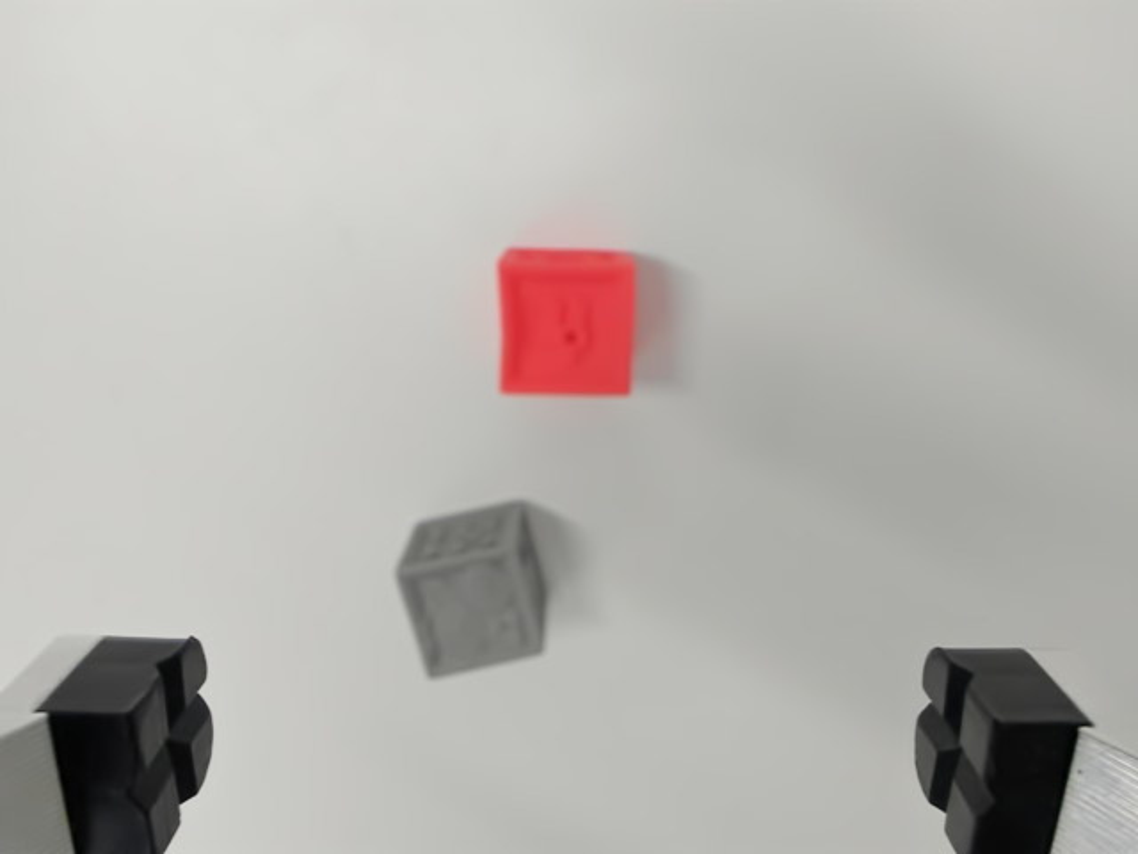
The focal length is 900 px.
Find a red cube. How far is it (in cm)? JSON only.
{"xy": [566, 298], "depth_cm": 35.6}
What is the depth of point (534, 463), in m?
0.428
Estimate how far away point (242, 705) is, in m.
0.462
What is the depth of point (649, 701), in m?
0.463
